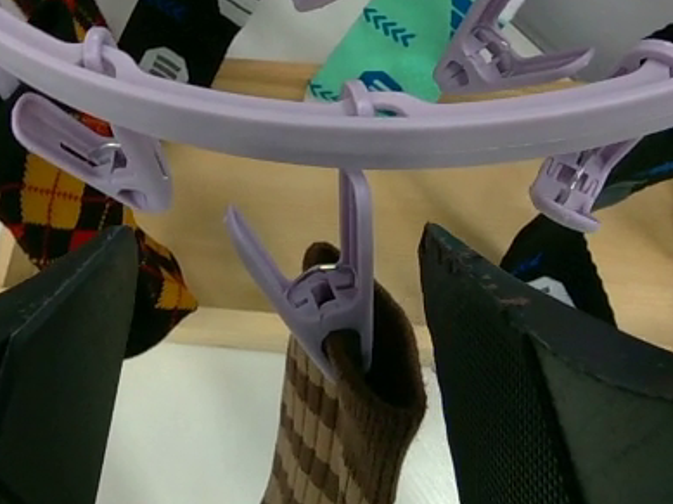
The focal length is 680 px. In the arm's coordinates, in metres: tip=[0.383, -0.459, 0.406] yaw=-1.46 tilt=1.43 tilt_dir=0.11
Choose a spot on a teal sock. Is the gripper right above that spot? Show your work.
Teal sock: pixel (409, 37)
Going straight down, the gripper lands at: (274, 473)
Offset right in the picture ≈ 0.102 m
Offset up in the picture ≈ 0.287 m
Picture right, in the arm's axes = (cos(yaw), sin(yaw)) = (cos(-1.46), sin(-1.46)) = (0.111, -0.994)
Picture up, in the arm's axes = (-sin(yaw), cos(yaw)) = (0.994, 0.111)
Move = offset right × picture right + offset up × picture up = 0.102 × (0.111, -0.994) + 0.287 × (0.994, 0.111) = (0.297, -0.070) m
New position = tip + move = (0.383, -0.459) + (0.297, -0.070) = (0.680, -0.529) m
Length of the move = √(0.297² + (-0.070)²) = 0.305 m
Lined up (within 0.02 m)? 0.305 ≥ 0.02, so no
